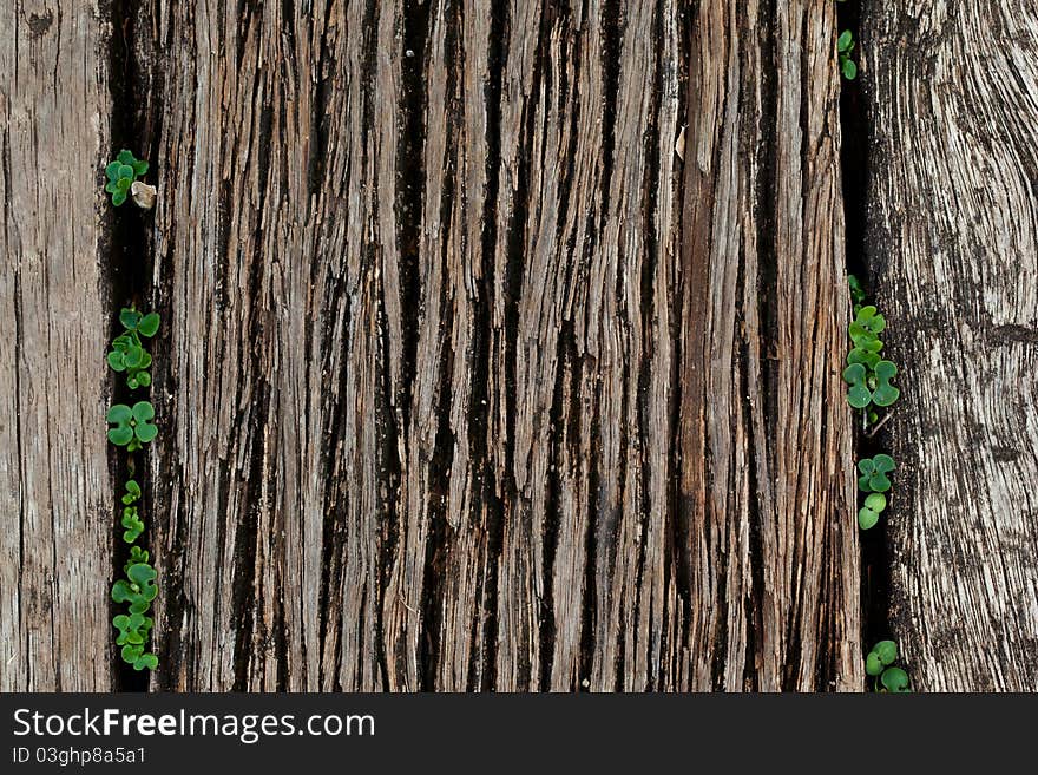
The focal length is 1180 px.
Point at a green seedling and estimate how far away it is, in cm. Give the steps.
Position in the image: (867, 359)
Edges: (853, 275), (874, 421)
Span in pixels = √((874 - 853)² + (421 - 275)²) = 148 px
Actual span ≈ 4.6 cm
Depth = focal length × actual span / span in pixels = 1180 × 4.6 / 148 = 36.7 cm
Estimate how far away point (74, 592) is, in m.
0.36
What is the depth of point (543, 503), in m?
0.37
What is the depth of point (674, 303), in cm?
36.6
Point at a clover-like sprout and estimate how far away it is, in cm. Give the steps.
Position in the image: (133, 347)
Edges: (130, 388), (136, 310)
Span in pixels = √((136 - 130)² + (388 - 310)²) = 78 px
Actual span ≈ 2.4 cm
Depth = focal length × actual span / span in pixels = 1180 × 2.4 / 78 = 36.3 cm
